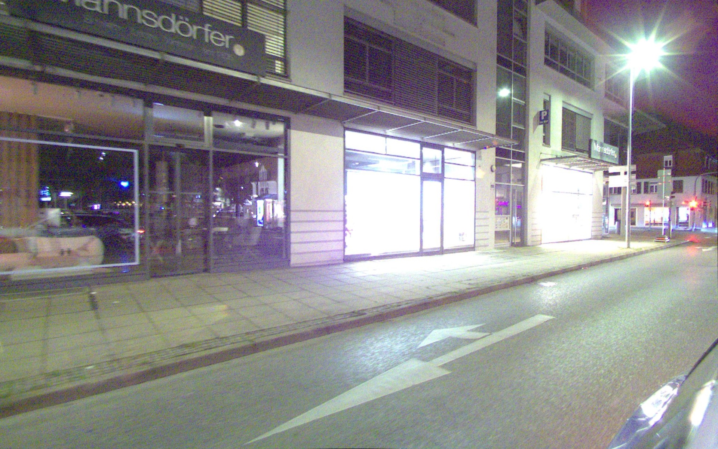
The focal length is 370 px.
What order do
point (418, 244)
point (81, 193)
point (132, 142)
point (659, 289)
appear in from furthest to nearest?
point (81, 193) → point (418, 244) → point (659, 289) → point (132, 142)

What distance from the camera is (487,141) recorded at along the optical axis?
12771mm

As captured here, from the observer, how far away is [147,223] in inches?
275

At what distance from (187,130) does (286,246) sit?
457 centimetres

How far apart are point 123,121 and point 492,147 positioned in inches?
476

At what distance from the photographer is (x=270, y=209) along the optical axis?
1109cm

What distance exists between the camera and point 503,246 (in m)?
14.7

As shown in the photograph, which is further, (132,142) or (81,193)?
(81,193)

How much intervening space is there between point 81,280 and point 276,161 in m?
6.28

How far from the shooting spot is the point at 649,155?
4452 centimetres

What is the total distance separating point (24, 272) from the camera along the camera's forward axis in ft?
20.2

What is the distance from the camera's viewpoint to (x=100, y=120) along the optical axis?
30.1 ft

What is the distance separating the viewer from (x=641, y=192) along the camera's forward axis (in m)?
44.6

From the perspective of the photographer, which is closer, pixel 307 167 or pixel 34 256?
pixel 34 256

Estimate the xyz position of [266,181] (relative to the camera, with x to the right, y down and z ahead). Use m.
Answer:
(-2.79, -1.18, 11.78)

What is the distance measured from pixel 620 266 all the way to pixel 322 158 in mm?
9035

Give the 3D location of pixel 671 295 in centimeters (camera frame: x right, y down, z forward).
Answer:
(591, 135, 691)

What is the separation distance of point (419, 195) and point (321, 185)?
12.0 feet

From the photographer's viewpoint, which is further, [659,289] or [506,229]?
[506,229]

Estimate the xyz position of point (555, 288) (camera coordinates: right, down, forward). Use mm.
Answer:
(4125, 1350, 7610)

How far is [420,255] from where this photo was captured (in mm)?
11678

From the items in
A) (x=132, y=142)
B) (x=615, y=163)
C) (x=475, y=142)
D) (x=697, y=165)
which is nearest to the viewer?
(x=132, y=142)

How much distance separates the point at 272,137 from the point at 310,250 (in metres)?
4.25
